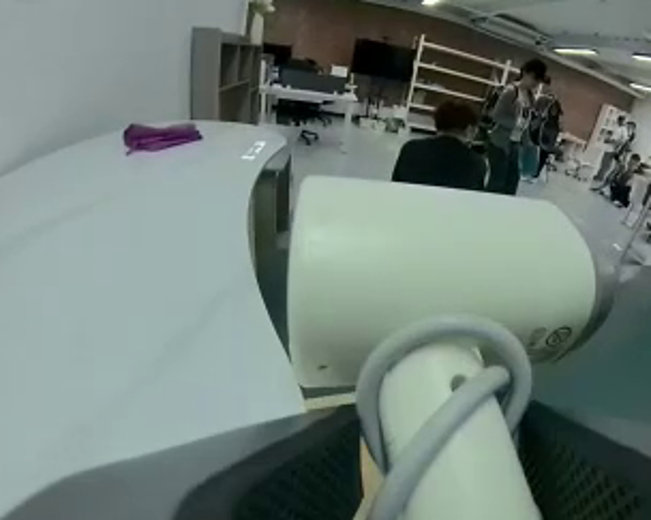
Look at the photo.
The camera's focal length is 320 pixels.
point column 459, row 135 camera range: 1.495 metres
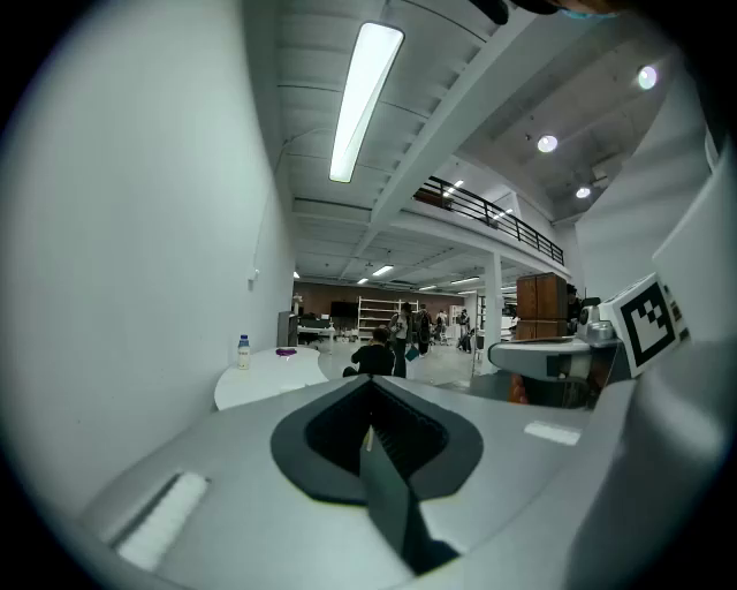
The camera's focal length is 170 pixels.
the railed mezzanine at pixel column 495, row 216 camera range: 3.414 metres
